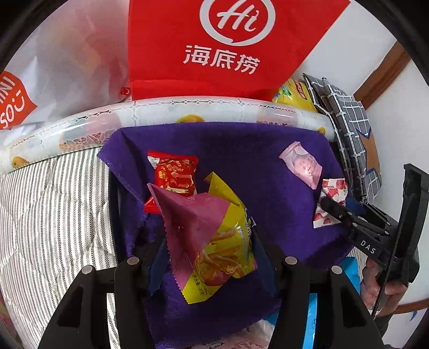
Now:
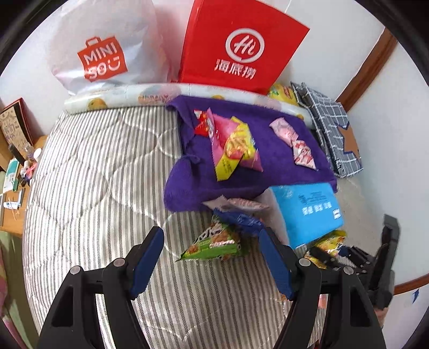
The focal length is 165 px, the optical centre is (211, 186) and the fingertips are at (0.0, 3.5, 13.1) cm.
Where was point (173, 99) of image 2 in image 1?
[109, 139]
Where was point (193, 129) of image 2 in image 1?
[143, 203]
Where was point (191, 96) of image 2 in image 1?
[139, 126]
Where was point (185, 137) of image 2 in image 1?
[130, 225]
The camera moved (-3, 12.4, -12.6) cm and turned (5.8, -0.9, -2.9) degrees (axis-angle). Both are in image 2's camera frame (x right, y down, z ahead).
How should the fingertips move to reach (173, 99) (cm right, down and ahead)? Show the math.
Same point in image 1: (109, 139)
Lens distortion: too large to triangulate
Estimated depth ≈ 26.5 cm
Right of the camera ≈ -7.0 cm
Down from the camera ≈ -15.8 cm
From the fingertips = (right, down, depth) - fingertips = (-7.0, -15.8, 26.5) - (0.0, 3.5, 13.1) = (-7.0, -19.3, 13.4) cm
Is that point where the fingertips would close? no
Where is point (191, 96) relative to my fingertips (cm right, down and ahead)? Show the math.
Same point in image 1: (139, 126)
Lens distortion: too large to triangulate
Estimated depth ≈ 28.1 cm
Right of the camera ≈ -4.0 cm
Down from the camera ≈ -17.2 cm
From the fingertips = (right, down, depth) - fingertips = (-4.0, -17.2, 28.1) - (0.0, 3.5, 13.1) = (-4.0, -20.7, 15.0) cm
Is that point where the fingertips would close? no
